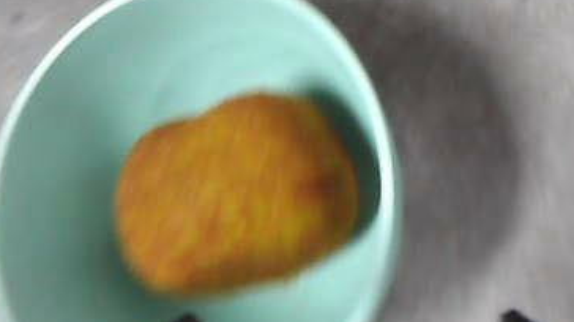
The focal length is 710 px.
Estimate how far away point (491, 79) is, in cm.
21.4
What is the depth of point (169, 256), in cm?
19.0
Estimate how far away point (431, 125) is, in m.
0.218
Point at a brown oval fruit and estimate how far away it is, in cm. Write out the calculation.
Pixel: (237, 194)
Edges: (118, 222), (350, 164)
Apparent size = sqrt((350 - 118)^2 + (222 - 164)^2) = 239 px
True size ≈ 6.7 cm
Distance = focal length * true size / apparent size = 710 * 6.7 / 239 = 19.9 cm
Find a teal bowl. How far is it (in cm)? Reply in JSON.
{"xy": [185, 41], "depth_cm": 21.1}
